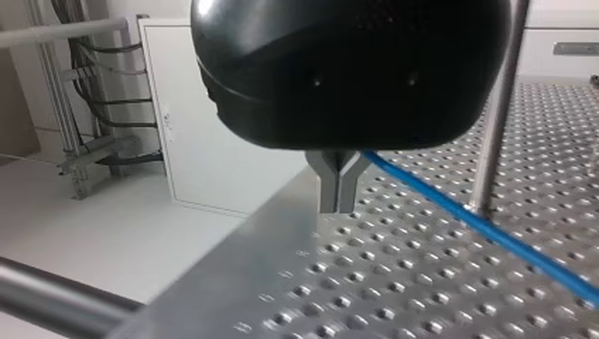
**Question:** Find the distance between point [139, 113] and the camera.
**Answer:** Somewhere near 189.9 cm.

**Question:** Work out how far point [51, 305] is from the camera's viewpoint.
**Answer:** It's about 24.3 cm away.

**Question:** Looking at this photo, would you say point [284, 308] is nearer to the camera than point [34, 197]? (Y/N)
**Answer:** Y

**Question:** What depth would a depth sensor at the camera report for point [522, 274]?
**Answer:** Estimated at 21.1 cm.

